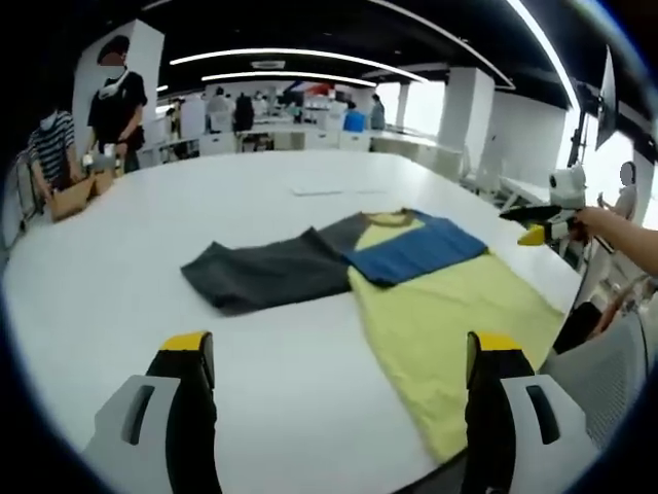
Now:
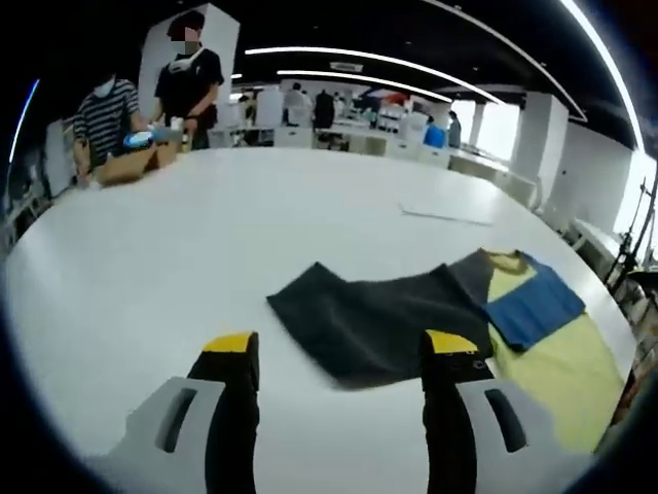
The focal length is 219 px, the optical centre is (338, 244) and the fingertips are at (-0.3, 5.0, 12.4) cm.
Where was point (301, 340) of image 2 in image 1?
[201, 291]
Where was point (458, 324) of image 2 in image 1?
[317, 270]
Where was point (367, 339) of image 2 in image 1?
[244, 283]
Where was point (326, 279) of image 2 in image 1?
[218, 250]
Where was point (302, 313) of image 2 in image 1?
[203, 274]
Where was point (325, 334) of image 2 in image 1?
[215, 285]
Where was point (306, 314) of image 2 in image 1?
[205, 274]
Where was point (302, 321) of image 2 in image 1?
[202, 279]
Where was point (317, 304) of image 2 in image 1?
[212, 267]
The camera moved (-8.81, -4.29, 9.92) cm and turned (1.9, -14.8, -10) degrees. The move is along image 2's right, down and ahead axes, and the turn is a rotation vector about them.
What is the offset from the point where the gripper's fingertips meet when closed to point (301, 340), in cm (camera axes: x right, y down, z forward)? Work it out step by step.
In image 1: (201, 291)
Lens distortion: large, but it mostly cancels out here
With the camera's turn undone = (201, 291) rotated by (-1.9, 14.8, 10) degrees = (264, 275)
Parallax in y = 275 - 340 = -65 px
Pixels from centre = 275 - 244 = 31 px
Depth = (focal length × move down - pixels from centre × move ahead) / parallax = (219 × (-4.29) - 31 × 9.92) / (-65) = (-939.51 - 307.52) / (-65) = -1247.03 / (-65) = 19.2 cm
Right of the camera ≈ -3.5 cm
Down from the camera ≈ 9.1 cm
Offset = (right, down, depth) - fingertips = (-3.5, 9.1, 19.2) - (-0.3, 5.0, 12.4) = (-3.2, 4.1, 6.8) cm
Would the fingertips close on that exact spot? no
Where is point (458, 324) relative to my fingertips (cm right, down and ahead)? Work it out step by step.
In image 1: (317, 270)
Lens distortion: too large to triangulate
Depth ≈ 20.4 cm
Right of the camera ≈ 13.3 cm
Down from the camera ≈ 8.8 cm
Offset = (right, down, depth) - fingertips = (13.3, 8.8, 20.4) - (-0.3, 5.0, 12.4) = (13.6, 3.8, 8.0) cm
Would the fingertips close on that exact spot? no
